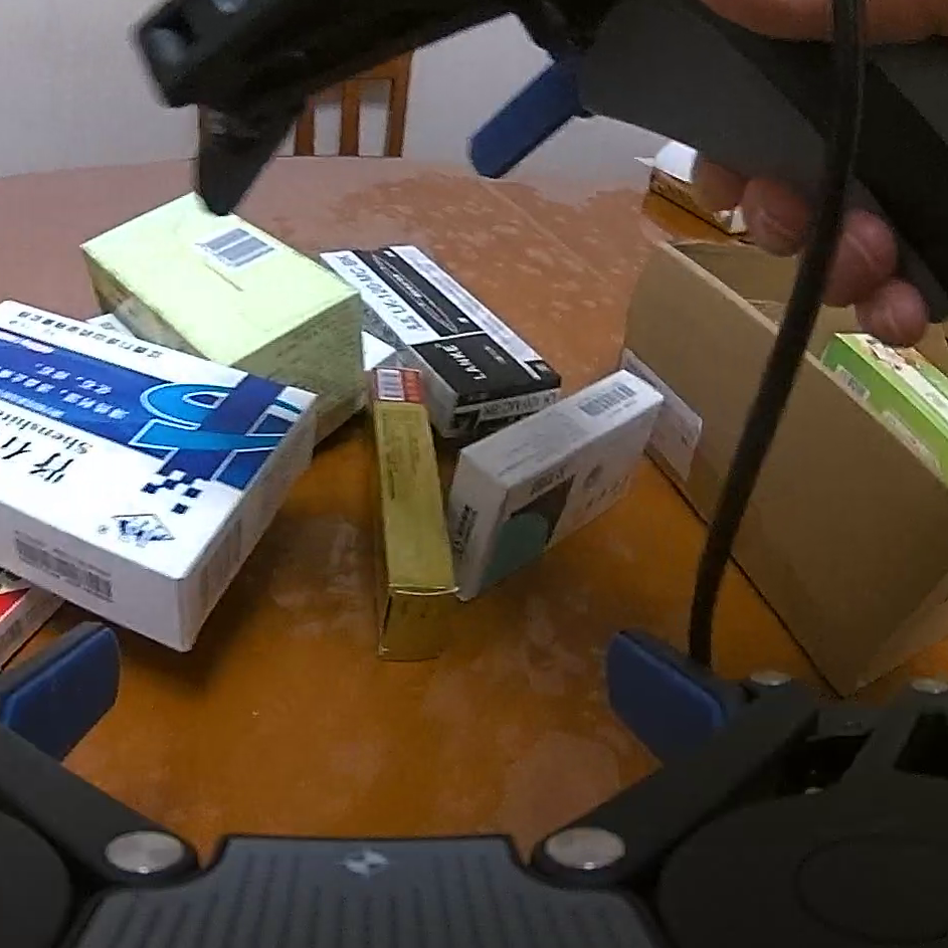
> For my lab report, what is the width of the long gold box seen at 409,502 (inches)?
~0.9 inches
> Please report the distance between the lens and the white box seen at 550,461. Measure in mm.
~274 millimeters
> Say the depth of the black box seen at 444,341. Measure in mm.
~365 millimeters
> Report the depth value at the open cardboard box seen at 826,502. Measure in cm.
~26.7 centimeters
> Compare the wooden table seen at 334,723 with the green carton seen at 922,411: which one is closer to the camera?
The wooden table
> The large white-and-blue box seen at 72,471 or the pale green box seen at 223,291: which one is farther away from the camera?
The pale green box
